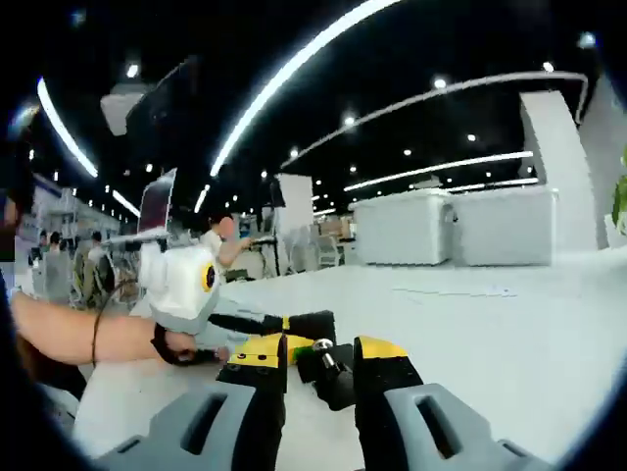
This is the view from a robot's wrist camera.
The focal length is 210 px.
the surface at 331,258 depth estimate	3.5 metres
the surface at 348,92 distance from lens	2.6 metres
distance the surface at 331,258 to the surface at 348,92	2.7 metres
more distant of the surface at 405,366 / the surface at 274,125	the surface at 274,125
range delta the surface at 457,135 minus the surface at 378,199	2.4 metres
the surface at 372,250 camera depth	0.9 metres
